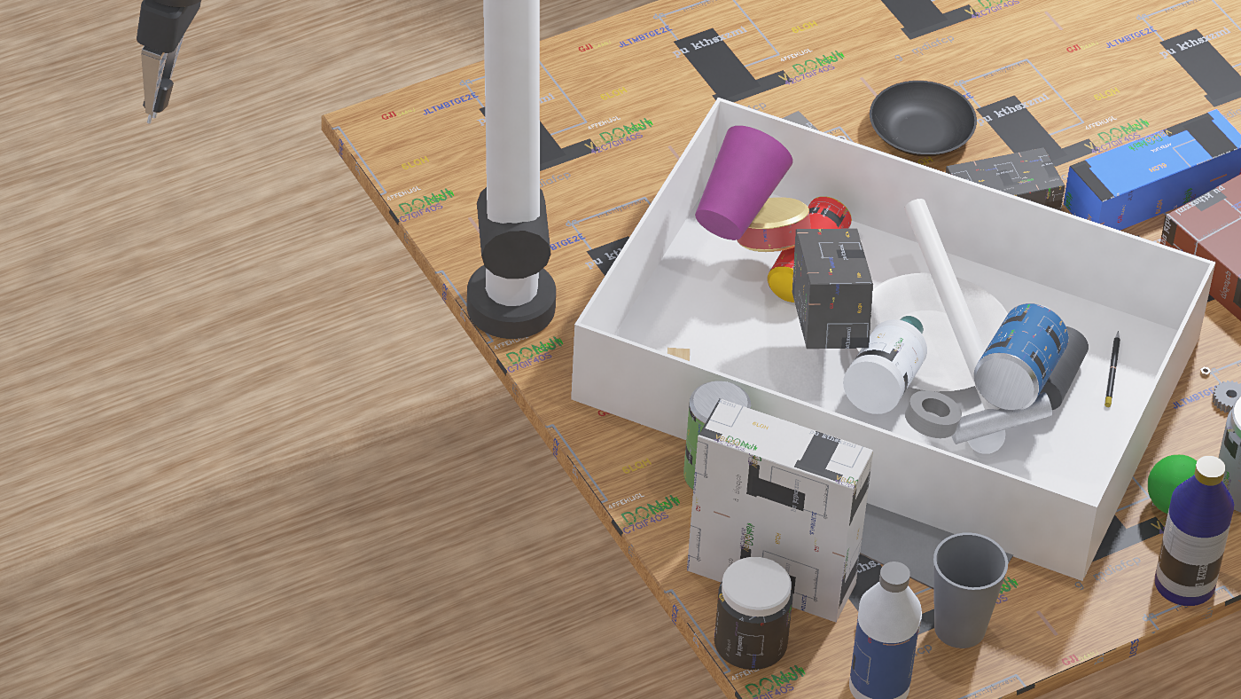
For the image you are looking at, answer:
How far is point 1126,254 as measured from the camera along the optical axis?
4.53 metres

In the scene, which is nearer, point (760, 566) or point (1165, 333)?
point (760, 566)

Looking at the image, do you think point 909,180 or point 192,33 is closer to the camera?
point 909,180

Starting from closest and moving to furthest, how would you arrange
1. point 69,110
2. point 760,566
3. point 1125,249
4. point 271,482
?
1. point 760,566
2. point 1125,249
3. point 271,482
4. point 69,110

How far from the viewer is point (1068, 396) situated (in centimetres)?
449.7

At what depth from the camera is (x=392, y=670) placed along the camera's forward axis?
520.5 cm

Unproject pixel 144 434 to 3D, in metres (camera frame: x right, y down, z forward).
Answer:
(-0.644, 0.115, 5.466)

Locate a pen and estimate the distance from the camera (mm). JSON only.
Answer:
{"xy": [1112, 371], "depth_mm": 4516}

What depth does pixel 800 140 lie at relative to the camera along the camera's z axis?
15.157 feet

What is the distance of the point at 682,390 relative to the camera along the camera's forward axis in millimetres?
4378

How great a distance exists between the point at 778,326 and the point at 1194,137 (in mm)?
560

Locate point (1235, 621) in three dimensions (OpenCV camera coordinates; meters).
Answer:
(0.809, 0.358, 5.320)

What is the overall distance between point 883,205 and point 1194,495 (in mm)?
614

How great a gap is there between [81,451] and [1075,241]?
154.9 centimetres

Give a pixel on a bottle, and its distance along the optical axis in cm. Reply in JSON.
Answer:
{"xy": [885, 637], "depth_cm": 410.1}

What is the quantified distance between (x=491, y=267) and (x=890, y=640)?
0.66 m

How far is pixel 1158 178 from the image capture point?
4.66 meters

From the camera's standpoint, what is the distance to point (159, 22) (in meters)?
4.14

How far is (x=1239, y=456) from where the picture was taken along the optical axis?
433.1cm
